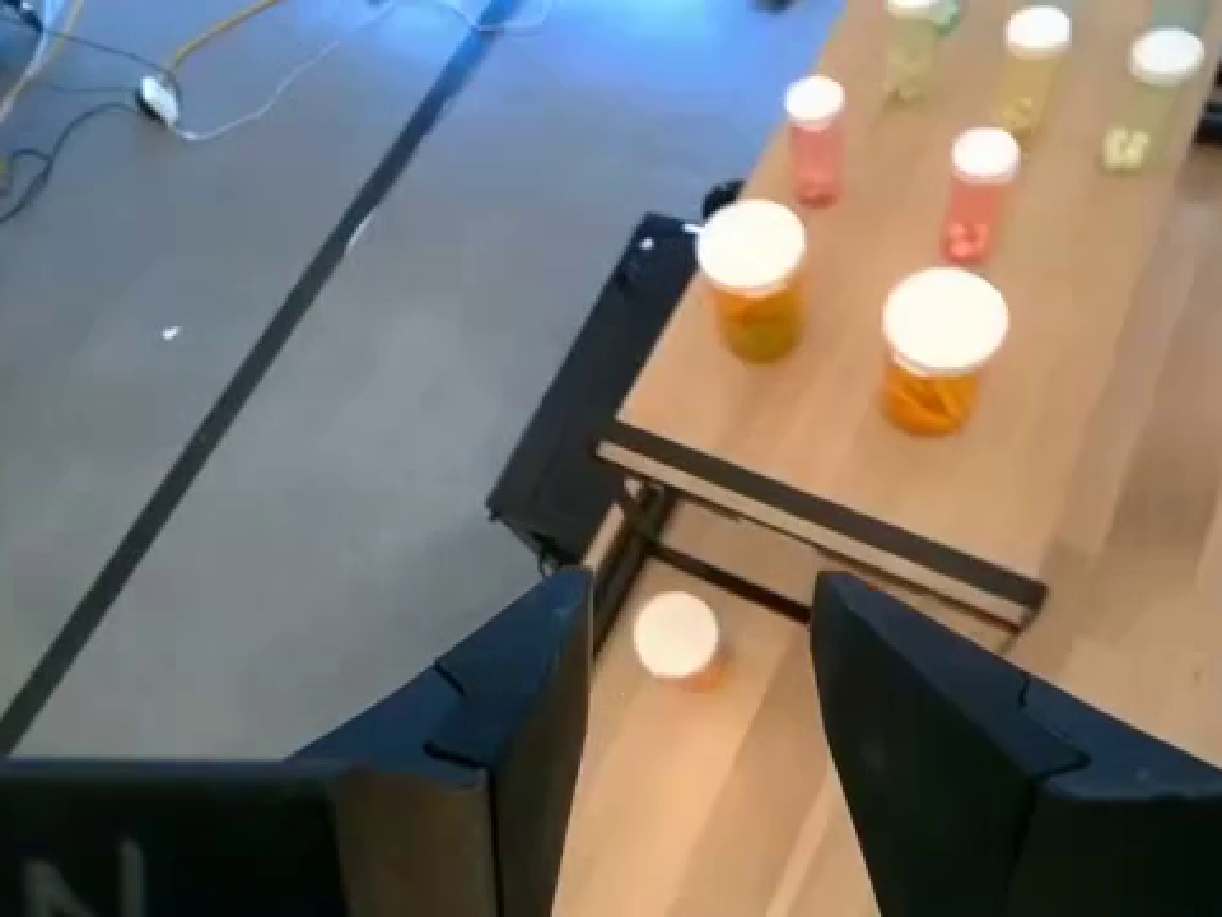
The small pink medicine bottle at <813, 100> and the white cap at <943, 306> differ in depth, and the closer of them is the white cap.
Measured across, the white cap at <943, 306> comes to 46 millimetres.
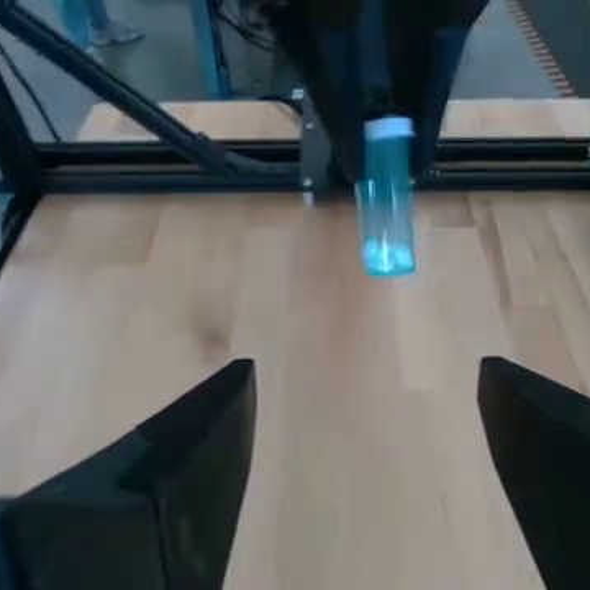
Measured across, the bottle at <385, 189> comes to 22 millimetres.
